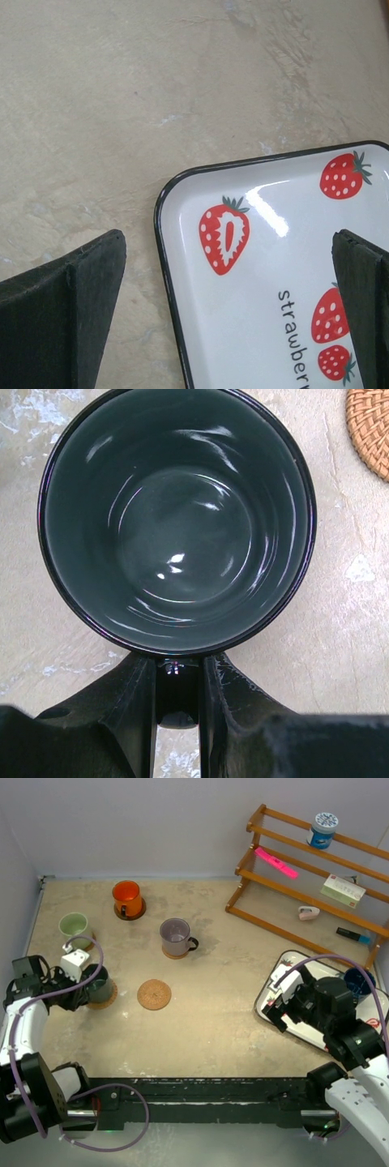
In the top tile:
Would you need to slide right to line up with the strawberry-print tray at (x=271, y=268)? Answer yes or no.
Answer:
yes
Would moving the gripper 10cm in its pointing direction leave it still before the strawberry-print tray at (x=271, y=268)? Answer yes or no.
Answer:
no
